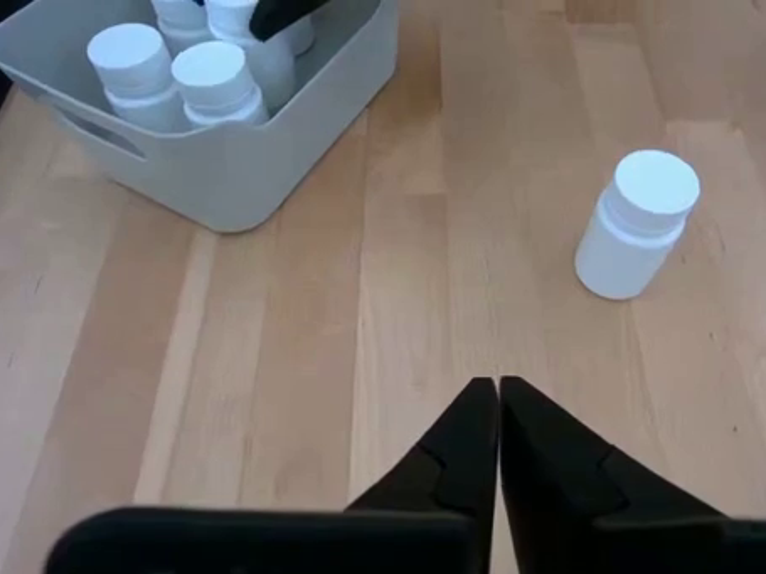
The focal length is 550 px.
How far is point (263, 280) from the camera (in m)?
0.286
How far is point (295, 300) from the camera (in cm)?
28.0
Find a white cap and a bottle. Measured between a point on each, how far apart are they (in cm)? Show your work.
White cap: pixel (127, 47), depth ≈ 26.6 cm
Bottle: pixel (647, 201), depth ≈ 22.4 cm
Difference in the image plane ≈ 25.3 cm
Depth difference = 26.6 - 22.4 = 4.2 cm
Straight-line distance = √(difference in the image plane² + depth difference²) = √(25.3² + 4.2²) = 25.6 cm
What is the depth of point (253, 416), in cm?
25.1
